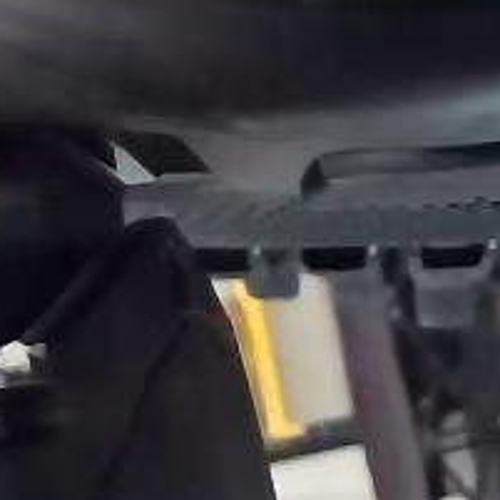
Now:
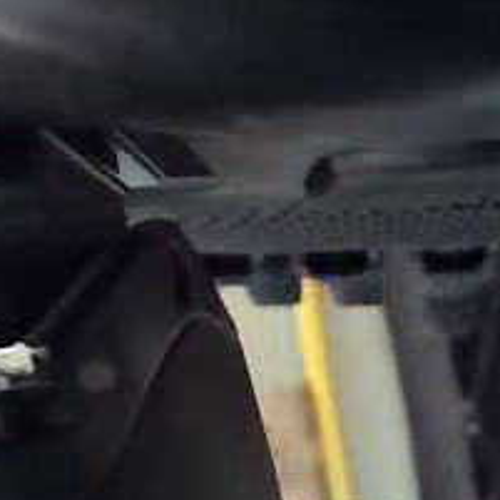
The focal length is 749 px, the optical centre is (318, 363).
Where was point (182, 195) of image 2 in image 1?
on the gripper
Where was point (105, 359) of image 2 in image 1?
on the gripper
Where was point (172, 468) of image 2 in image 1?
on the gripper
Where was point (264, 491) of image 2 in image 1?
on the gripper
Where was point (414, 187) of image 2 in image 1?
on the gripper
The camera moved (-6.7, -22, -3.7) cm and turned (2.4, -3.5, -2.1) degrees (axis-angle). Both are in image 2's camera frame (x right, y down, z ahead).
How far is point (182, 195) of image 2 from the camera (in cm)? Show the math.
In image 1: it moves with the camera, so can't triangulate
Depth ≈ 7.3 cm
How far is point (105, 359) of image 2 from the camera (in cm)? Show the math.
In image 1: it moves with the camera, so can't triangulate
Depth ≈ 5.7 cm
